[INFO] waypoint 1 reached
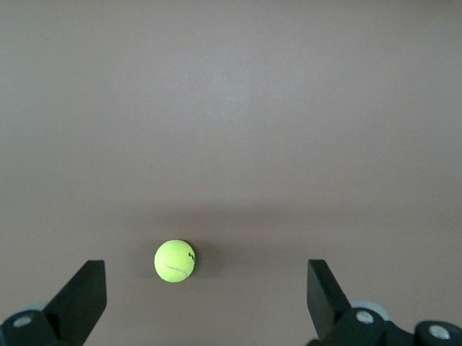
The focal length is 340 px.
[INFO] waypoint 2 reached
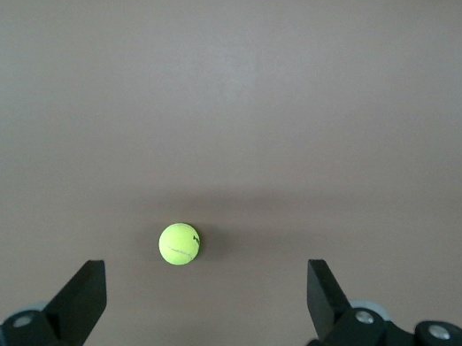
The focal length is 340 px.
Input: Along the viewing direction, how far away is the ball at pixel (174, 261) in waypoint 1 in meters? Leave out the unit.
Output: 0.523
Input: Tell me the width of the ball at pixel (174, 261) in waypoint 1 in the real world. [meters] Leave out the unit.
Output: 0.064
